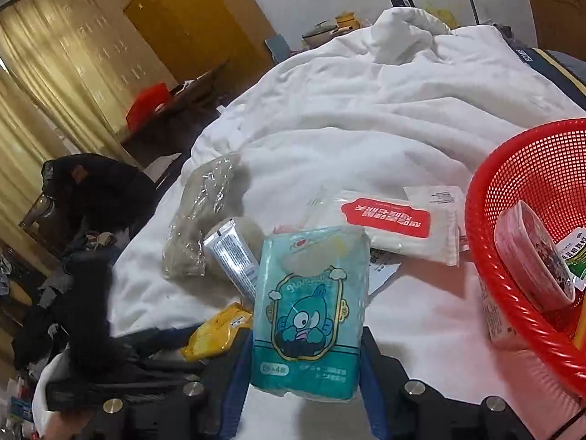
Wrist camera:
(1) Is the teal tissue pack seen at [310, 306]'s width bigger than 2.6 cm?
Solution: yes
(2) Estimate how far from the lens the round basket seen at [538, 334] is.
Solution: about 10.6 cm
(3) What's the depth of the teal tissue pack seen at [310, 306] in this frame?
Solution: about 11.4 cm
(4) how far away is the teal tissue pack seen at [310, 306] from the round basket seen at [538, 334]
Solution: about 12.4 cm
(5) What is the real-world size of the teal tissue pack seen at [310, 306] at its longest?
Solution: about 7.5 cm
